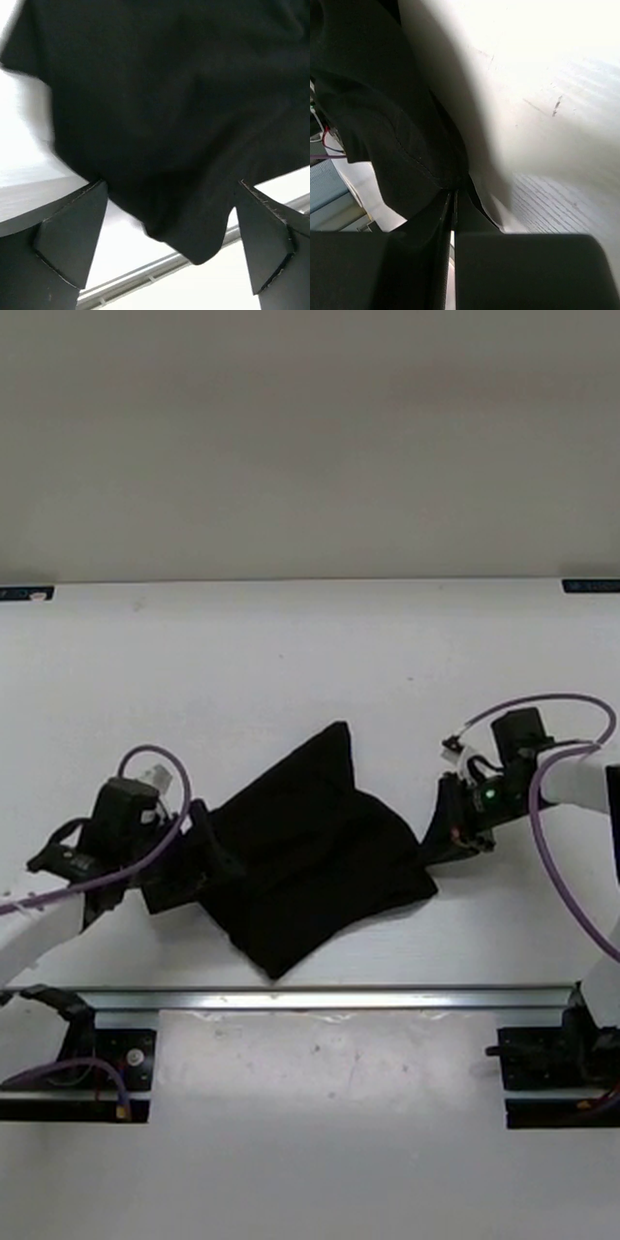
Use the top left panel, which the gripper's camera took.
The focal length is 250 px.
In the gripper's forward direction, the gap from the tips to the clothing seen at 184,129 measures 4.7 cm.
